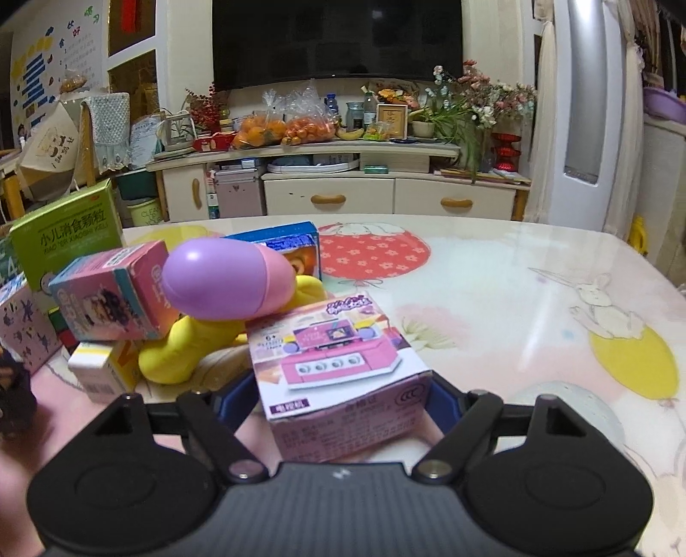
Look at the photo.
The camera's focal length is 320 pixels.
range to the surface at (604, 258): 33 cm
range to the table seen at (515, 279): 29 cm
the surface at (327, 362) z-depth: 12 cm
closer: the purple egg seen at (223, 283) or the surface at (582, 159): The purple egg seen at (223, 283)
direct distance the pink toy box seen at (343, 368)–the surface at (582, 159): 148 cm
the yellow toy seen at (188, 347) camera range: 16 cm
